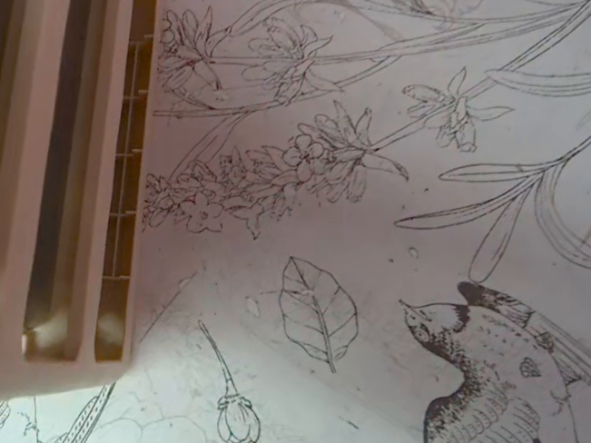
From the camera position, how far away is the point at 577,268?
0.319 metres

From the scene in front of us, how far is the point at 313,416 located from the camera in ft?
0.975

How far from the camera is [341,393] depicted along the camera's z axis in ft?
0.985

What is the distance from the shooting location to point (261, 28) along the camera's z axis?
1.090 feet

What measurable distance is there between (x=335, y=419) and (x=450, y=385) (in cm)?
5.1

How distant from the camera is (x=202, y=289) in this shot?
0.996 feet

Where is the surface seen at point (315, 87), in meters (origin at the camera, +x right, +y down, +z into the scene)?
(0.007, -0.064, 0.328)

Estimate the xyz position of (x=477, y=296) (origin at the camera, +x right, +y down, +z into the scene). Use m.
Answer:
(0.074, 0.030, 0.313)

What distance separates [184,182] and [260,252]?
1.96 inches

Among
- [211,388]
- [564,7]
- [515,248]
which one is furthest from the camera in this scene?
[564,7]

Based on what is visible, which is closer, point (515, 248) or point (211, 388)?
point (211, 388)

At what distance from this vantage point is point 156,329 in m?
0.299

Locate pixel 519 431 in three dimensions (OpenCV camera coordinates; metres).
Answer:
(0.086, 0.080, 0.304)

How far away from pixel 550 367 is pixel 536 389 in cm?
1.1

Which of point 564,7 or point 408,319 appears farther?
point 564,7

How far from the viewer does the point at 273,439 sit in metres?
0.294

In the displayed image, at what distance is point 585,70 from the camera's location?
337 mm

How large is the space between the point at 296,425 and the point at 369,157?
0.123 meters

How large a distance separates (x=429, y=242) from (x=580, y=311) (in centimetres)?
6.3

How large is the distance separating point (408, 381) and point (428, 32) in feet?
0.520

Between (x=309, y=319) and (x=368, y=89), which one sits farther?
(x=368, y=89)

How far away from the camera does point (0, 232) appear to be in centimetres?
13.7

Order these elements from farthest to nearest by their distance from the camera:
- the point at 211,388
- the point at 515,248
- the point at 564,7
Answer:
the point at 564,7, the point at 515,248, the point at 211,388
